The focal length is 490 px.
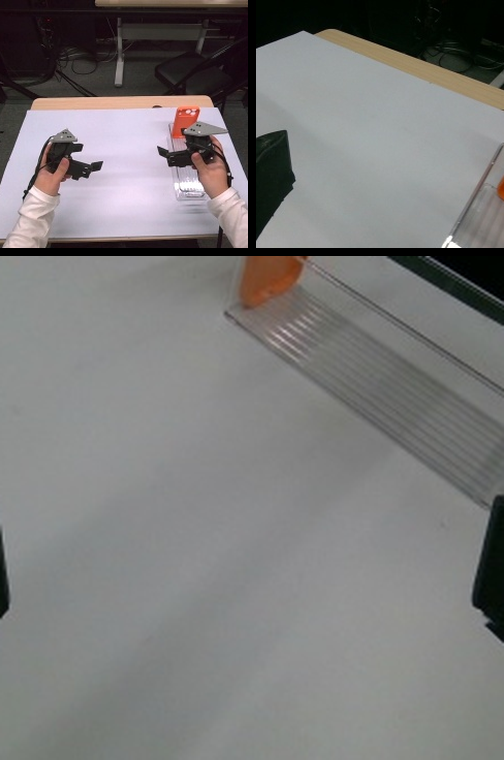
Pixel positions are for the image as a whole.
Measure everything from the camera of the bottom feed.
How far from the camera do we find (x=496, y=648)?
0.284 metres

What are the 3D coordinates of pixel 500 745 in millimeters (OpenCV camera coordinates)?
(123, 118, 252)

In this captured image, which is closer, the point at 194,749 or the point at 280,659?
the point at 194,749

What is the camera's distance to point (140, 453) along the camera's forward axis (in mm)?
292

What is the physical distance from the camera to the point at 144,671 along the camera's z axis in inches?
8.70

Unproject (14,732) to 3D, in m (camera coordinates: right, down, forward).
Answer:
(-0.098, 0.092, 0.192)

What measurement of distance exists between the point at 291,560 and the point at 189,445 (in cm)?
9.5

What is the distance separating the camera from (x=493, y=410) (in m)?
0.413

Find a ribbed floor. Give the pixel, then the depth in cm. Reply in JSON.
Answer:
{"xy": [430, 387], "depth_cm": 40.7}

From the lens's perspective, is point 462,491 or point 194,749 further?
point 462,491

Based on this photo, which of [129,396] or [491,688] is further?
[129,396]

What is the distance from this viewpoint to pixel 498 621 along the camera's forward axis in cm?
8.9

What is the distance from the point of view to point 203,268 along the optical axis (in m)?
0.421

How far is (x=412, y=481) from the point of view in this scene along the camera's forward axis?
343mm

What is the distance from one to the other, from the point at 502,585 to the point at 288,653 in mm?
172

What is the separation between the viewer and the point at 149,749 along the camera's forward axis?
203 millimetres

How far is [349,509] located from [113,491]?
14.5 centimetres

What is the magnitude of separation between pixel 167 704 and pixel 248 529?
0.107 metres
